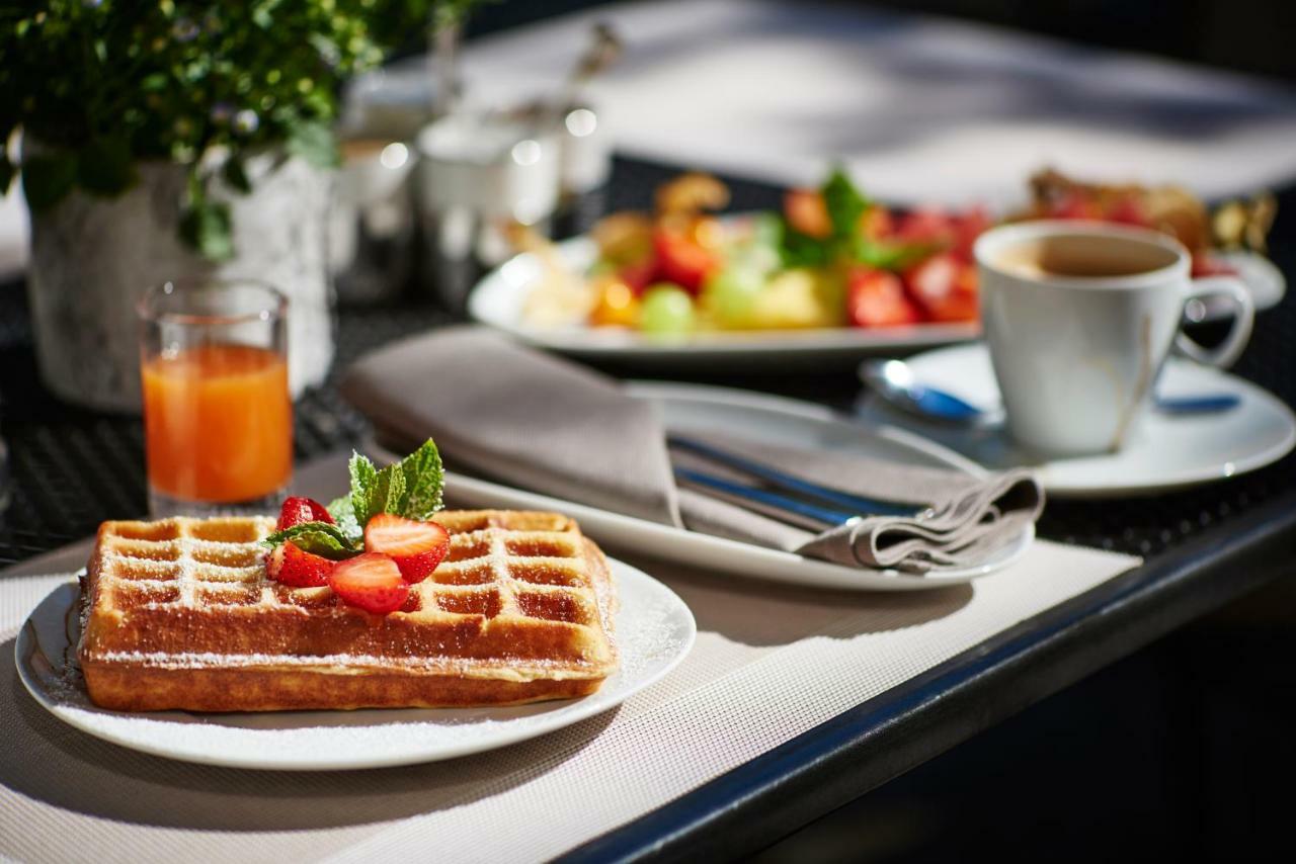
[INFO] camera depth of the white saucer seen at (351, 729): 66.2 cm
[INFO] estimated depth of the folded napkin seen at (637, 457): 79.3 cm
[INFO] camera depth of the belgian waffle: 66.9 cm
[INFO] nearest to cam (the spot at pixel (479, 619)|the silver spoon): the spot at pixel (479, 619)
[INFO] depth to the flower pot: 89.1 cm
